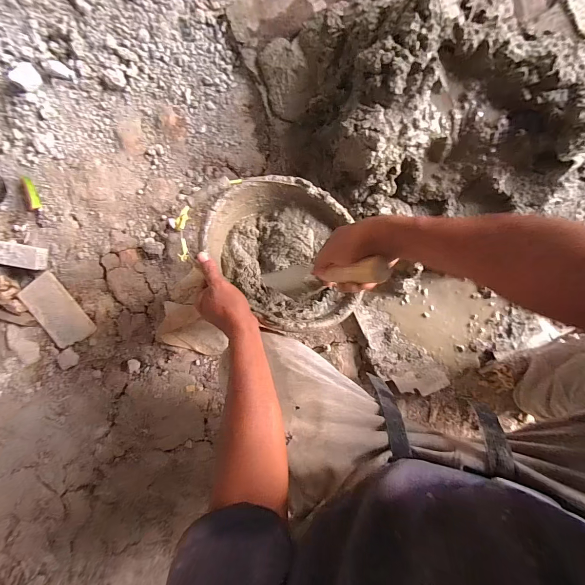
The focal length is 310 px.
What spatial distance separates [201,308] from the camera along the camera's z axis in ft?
1.541

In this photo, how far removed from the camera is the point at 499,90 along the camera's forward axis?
526mm

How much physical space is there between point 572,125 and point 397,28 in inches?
12.38

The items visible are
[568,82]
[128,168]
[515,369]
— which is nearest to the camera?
[568,82]

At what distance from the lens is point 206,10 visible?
693 mm

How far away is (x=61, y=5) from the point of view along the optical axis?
0.711 m

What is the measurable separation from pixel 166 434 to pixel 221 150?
693 mm

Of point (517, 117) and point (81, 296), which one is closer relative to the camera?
point (517, 117)

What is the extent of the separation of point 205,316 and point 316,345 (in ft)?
1.064

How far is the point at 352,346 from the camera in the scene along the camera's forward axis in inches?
28.17

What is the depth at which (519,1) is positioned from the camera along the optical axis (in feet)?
2.035

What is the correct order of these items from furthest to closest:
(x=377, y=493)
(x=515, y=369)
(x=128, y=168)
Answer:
1. (x=128, y=168)
2. (x=515, y=369)
3. (x=377, y=493)

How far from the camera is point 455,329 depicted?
676mm

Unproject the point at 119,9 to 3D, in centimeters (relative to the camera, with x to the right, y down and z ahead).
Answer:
(-38.6, -63.1, 69.9)

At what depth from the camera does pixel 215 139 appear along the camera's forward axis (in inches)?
29.49

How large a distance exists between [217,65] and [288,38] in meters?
0.170

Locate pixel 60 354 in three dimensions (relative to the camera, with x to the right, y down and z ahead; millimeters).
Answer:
(-567, 152, 768)

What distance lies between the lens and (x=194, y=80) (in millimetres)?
725

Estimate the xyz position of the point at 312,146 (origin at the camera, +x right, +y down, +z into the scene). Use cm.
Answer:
(4.2, -31.2, 67.1)

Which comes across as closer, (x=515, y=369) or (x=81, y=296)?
(x=515, y=369)

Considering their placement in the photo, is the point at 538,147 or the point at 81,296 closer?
the point at 538,147

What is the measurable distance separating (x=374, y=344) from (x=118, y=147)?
2.488 ft

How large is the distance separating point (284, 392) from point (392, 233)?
0.856 feet
